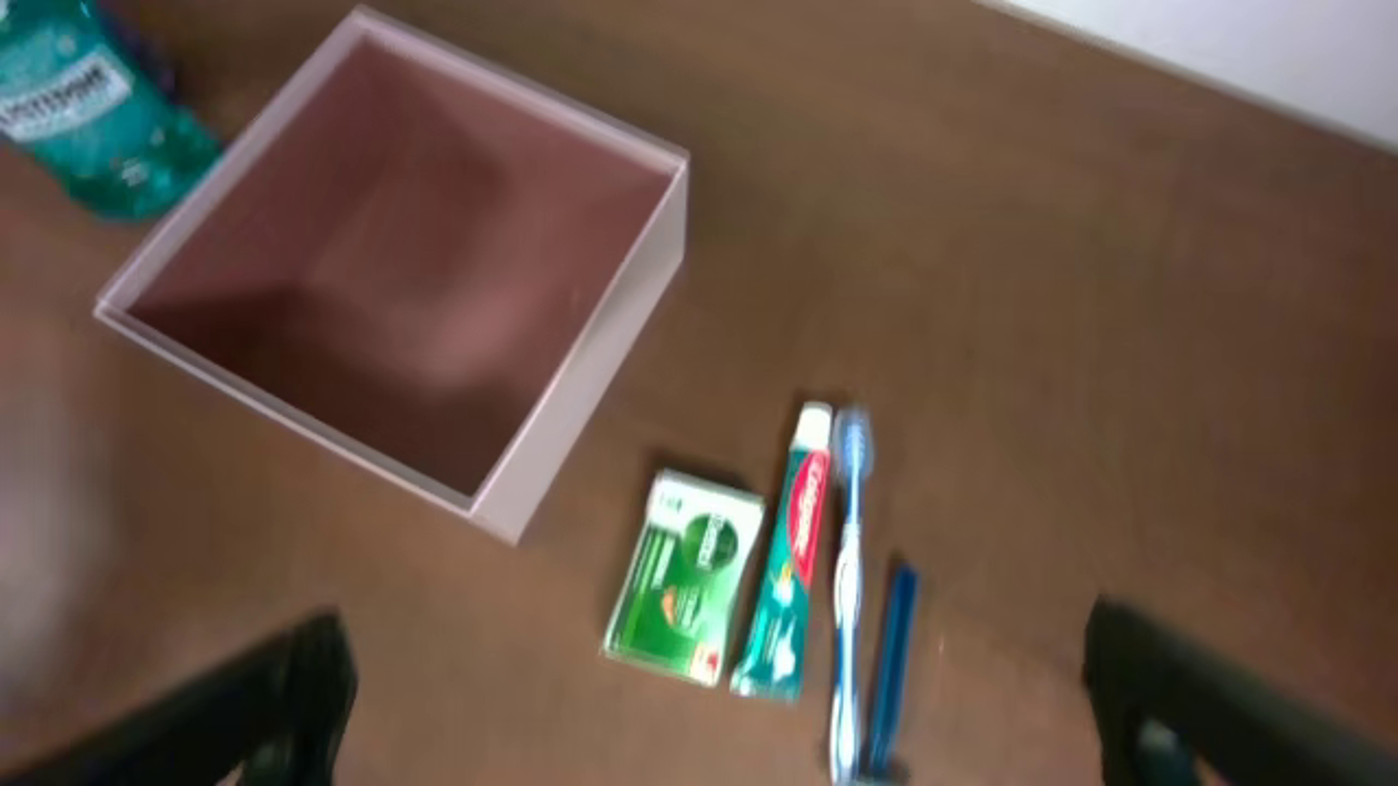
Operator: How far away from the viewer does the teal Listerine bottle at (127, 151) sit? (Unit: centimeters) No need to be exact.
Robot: 38 cm
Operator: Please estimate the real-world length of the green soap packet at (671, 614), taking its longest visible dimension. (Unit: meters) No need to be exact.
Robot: 0.09 m
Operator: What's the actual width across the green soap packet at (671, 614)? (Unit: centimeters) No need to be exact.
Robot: 5 cm
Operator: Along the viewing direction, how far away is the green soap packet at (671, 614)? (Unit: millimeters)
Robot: 332 mm
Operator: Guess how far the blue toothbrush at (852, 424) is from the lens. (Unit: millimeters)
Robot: 375 mm
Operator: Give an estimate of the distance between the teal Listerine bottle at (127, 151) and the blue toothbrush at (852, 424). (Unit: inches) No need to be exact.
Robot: 17 in
